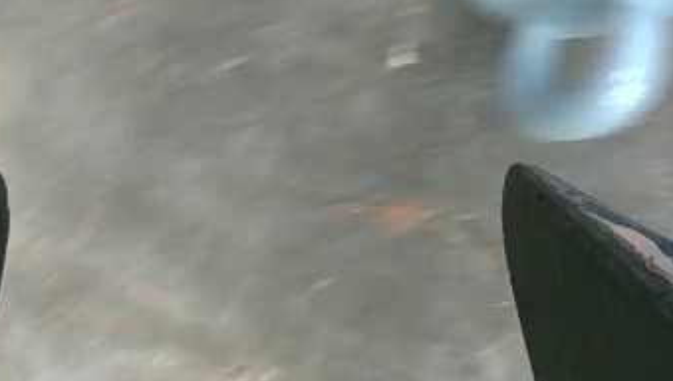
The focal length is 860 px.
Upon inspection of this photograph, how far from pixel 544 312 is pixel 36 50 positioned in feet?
0.66

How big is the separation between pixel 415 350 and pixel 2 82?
6.81 inches

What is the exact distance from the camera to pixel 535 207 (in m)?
0.14

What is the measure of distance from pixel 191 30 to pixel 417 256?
11.5cm

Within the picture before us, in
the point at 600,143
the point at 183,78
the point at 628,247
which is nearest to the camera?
the point at 628,247

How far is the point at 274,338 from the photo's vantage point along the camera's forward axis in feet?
1.01

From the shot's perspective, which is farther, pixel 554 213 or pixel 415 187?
pixel 415 187

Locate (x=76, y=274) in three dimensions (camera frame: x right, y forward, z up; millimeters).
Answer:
(-87, 284, -28)

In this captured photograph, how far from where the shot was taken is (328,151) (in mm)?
305

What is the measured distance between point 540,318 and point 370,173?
0.18 metres

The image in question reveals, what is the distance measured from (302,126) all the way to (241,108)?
23 millimetres

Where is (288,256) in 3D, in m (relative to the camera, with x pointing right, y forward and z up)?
(-0.017, 0.305, -0.023)

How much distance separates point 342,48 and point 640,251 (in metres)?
0.20

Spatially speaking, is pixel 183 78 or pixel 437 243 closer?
pixel 183 78

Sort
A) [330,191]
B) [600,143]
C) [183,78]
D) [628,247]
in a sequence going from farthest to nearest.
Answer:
[600,143], [330,191], [183,78], [628,247]

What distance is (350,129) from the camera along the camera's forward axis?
1.005 feet

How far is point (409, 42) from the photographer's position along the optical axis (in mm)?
309

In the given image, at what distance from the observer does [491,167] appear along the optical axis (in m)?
0.32

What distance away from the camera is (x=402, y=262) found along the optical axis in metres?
0.32

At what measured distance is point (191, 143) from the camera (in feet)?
0.95

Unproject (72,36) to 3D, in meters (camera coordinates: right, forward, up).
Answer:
(-0.088, 0.274, 0.051)

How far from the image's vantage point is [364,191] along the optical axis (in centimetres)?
31.1

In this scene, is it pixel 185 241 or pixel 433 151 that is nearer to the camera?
pixel 185 241
